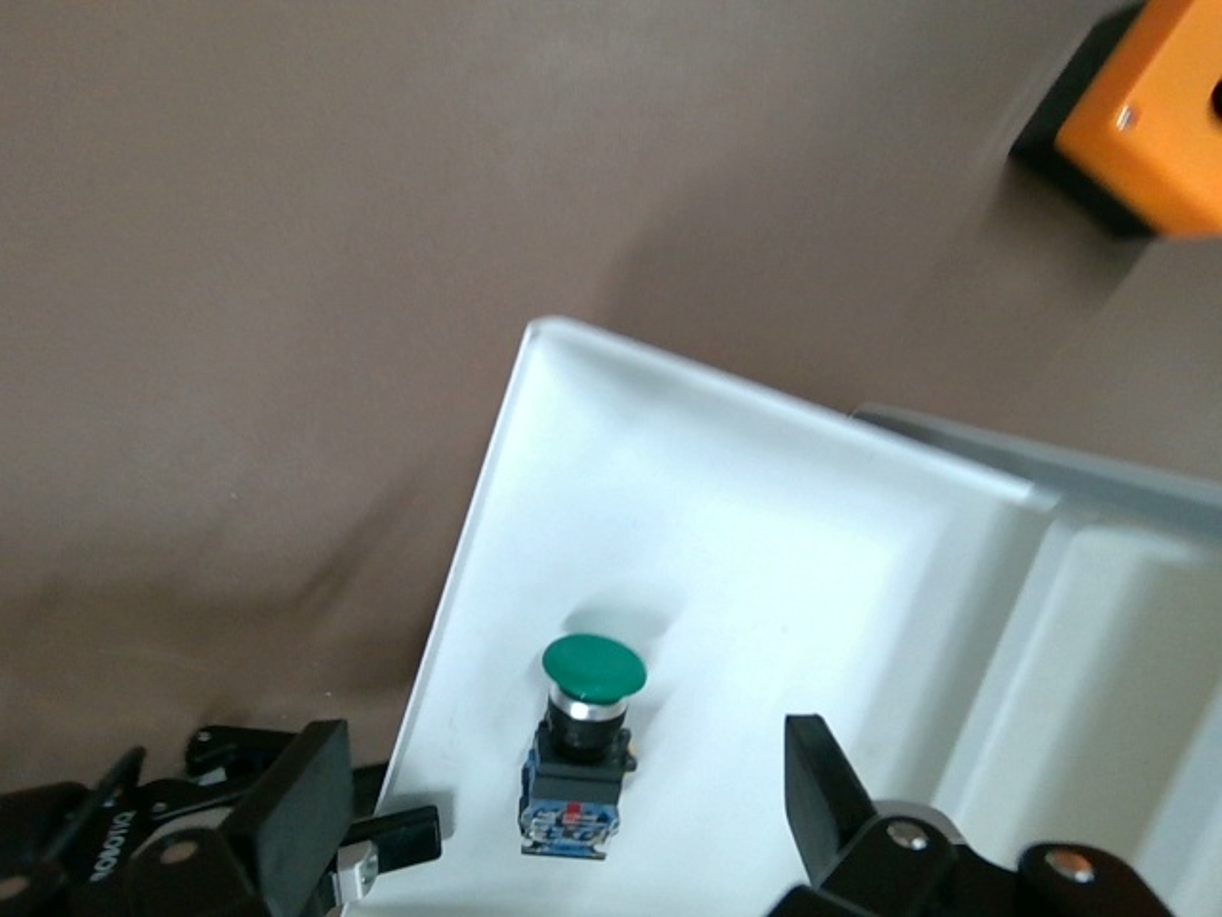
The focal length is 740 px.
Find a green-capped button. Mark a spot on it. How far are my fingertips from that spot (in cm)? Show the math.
Where the fingertips would meet: at (566, 730), depth: about 16.4 cm
Green-capped button: at (596, 669), depth: about 26.8 cm
Forward = object depth - fingertip depth = 26.8 - 16.4 = 10.4 cm
Right of the fingertips: about 0.4 cm
Down from the fingertips: about 1.6 cm
Distance = sqrt(forward^2 + right^2 + down^2) = sqrt(10.4^2 + 0.4^2 + 1.6^2) = 10.5 cm
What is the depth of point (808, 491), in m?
0.291
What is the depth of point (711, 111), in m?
0.326
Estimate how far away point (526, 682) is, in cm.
28.9
